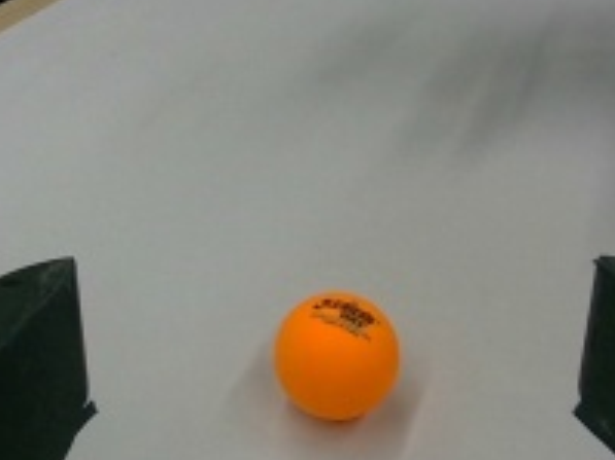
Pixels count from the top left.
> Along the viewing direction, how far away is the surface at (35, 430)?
I'd say 3.0 in.
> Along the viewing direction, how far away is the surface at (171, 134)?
I'd say 14.9 in.
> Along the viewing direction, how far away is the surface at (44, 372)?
I'd say 3.1 in.
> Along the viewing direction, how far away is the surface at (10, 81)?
I'd say 17.3 in.
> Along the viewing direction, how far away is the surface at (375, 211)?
I'd say 12.4 in.
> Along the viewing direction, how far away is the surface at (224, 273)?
I'd say 11.1 in.
